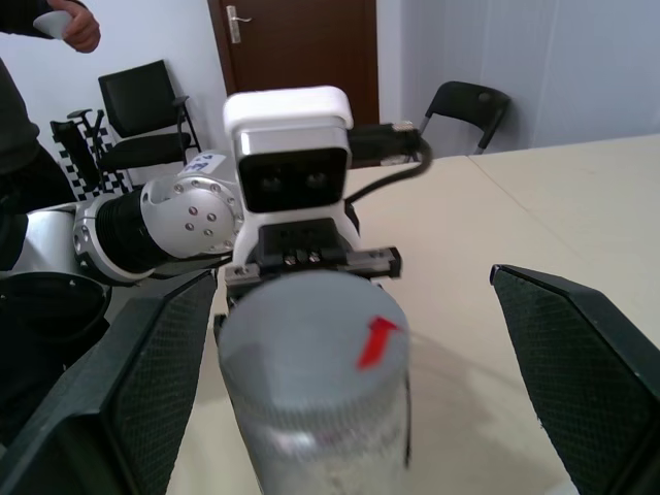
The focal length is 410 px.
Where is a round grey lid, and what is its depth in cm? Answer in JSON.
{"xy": [312, 340], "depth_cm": 10.2}
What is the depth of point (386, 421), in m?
0.097
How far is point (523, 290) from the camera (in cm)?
8.9
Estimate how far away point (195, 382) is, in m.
0.086
